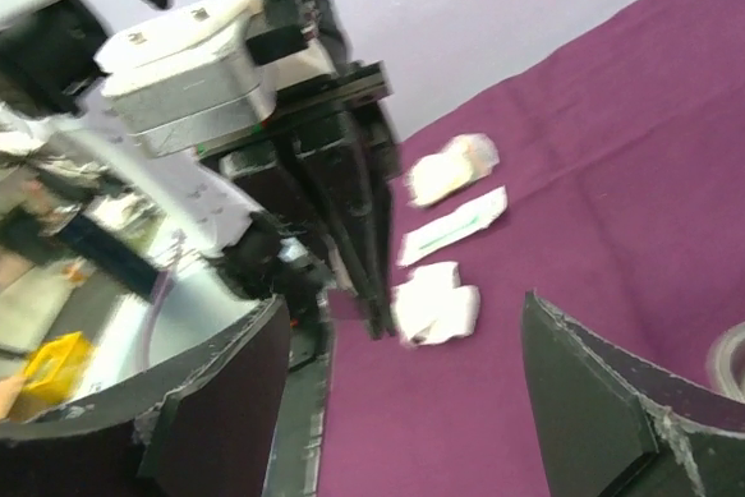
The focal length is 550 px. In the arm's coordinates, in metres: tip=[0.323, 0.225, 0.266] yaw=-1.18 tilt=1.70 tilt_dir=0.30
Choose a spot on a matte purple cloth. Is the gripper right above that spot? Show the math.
Matte purple cloth: pixel (722, 138)
Where the gripper would land: below the picture
Error right in the picture ≈ 0.159 m
Error up in the picture ≈ 0.309 m
Picture right, in the arm's axes = (cos(yaw), sin(yaw)) = (cos(-1.18), sin(-1.18)) = (0.381, -0.925)
Picture up, in the arm's axes = (-sin(yaw), cos(yaw)) = (0.925, 0.381)
Move = error right × picture right + error up × picture up = 0.159 × (0.381, -0.925) + 0.309 × (0.925, 0.381) = (0.346, -0.029) m
Target = tip + move = (0.323, 0.225) + (0.346, -0.029) = (0.669, 0.196) m
Length of the move = √(0.346² + (-0.029)²) = 0.347 m
Lined up (within 0.02 m)? 0.347 ≥ 0.02, so no
